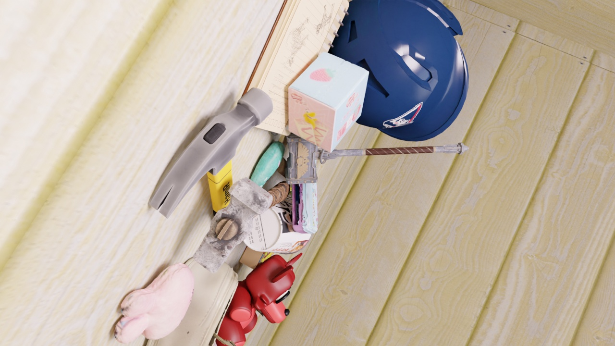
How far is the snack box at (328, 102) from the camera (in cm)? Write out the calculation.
Opposite edges: (345, 60), (304, 139)
Real span ≈ 13.0 cm
Span in pixels = √((345 - 304)² + (139 - 60)²) = 89 px
Focal length ≈ 440 px
Distance from the camera = focal length × real span / span in pixels = 440 × 13.0 / 89 = 64.3 cm
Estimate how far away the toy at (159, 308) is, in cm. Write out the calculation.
Opposite edges: (114, 336), (194, 281)
Real span ≈ 12.0 cm
Span in pixels = √((194 - 114)² + (336 - 281)²) = 97 px
Distance from the camera = focal length × real span / span in pixels = 440 × 12.0 / 97 = 54.4 cm
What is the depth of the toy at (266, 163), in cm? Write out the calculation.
Opposite edges: (282, 143), (255, 183)
Real span ≈ 8.4 cm
Span in pixels = √((282 - 255)² + (183 - 143)²) = 48 px
Distance from the camera = focal length × real span / span in pixels = 440 × 8.4 / 48 = 77.0 cm
